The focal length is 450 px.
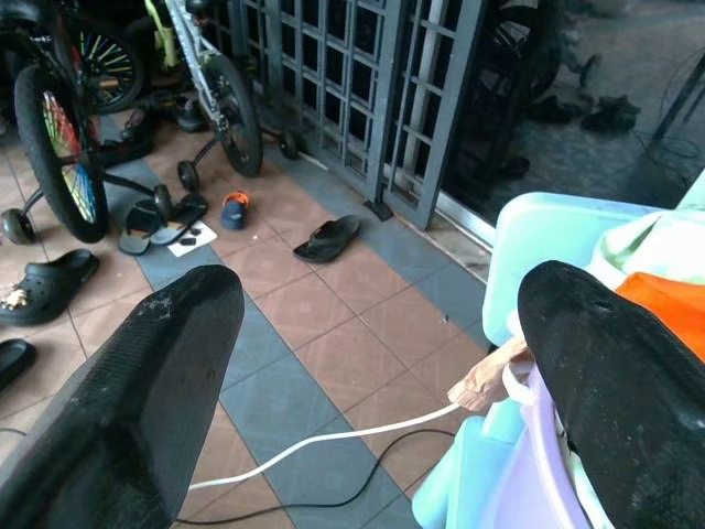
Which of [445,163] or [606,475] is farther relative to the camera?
[445,163]

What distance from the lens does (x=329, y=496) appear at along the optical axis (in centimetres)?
84.2

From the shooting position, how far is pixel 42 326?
1045 mm

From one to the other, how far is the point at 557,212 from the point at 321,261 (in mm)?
877

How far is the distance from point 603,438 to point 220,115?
4.826 feet

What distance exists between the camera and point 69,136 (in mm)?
1150

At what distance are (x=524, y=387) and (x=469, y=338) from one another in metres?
0.788

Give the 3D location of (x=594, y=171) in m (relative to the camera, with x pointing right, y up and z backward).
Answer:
(0.554, 0.217, -1.058)

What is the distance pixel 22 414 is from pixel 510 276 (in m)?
0.990

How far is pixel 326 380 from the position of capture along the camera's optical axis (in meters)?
1.003

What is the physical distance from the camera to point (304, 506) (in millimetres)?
827

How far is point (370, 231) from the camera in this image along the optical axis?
4.445 feet

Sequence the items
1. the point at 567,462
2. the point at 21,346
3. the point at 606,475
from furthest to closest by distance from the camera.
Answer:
the point at 21,346 > the point at 567,462 > the point at 606,475

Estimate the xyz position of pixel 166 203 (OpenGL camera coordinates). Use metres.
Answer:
(-0.555, 0.172, -1.285)

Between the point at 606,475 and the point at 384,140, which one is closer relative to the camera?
the point at 606,475

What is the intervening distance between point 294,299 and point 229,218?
13.14 inches

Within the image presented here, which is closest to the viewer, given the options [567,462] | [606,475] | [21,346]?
[606,475]

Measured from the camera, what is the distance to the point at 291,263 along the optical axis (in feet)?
4.076

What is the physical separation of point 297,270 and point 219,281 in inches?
45.20

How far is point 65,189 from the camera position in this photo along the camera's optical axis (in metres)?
1.015

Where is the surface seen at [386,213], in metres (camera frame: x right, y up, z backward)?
(0.082, 0.154, -1.396)

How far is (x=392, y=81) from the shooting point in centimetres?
117.5

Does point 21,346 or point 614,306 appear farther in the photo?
point 21,346
